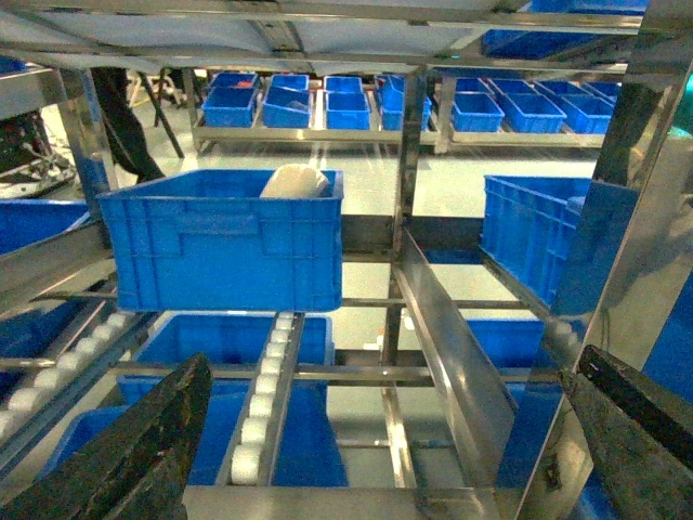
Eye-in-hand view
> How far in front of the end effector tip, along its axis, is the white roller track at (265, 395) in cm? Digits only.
24.7
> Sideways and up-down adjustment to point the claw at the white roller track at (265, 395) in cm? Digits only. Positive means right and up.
(-10.0, -27.1)
